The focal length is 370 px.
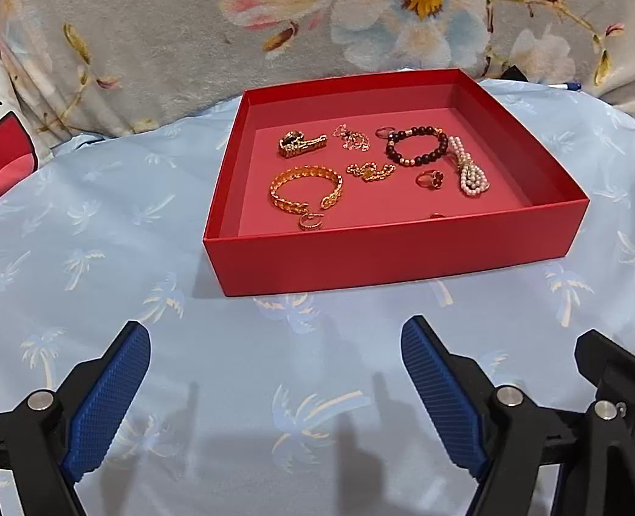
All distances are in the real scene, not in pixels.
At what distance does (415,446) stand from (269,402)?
7.2cm

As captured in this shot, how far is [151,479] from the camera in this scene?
13.5 centimetres

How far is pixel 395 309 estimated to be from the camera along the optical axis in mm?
212

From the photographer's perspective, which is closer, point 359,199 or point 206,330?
point 206,330

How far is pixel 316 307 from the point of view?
0.22 metres

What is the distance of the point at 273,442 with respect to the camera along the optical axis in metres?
0.15

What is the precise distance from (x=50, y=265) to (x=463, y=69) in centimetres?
56.4

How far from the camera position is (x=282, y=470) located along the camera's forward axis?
0.466 feet

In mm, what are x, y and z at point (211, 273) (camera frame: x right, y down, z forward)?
(-72, 11, 248)

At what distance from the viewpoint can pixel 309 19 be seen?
406mm

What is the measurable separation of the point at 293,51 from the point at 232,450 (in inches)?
18.19

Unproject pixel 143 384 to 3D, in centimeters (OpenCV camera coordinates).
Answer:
(-9.1, 7.0, 17.7)

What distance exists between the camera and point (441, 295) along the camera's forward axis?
0.709 feet

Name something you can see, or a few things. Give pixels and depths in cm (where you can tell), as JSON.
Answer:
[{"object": "small ring", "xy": [310, 223]}, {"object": "pale blue sheet", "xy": [91, 250], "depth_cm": 27.7}]

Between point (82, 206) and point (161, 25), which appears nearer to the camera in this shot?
point (82, 206)

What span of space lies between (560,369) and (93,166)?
491 millimetres

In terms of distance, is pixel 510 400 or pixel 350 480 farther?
pixel 350 480

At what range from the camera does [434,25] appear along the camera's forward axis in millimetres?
412
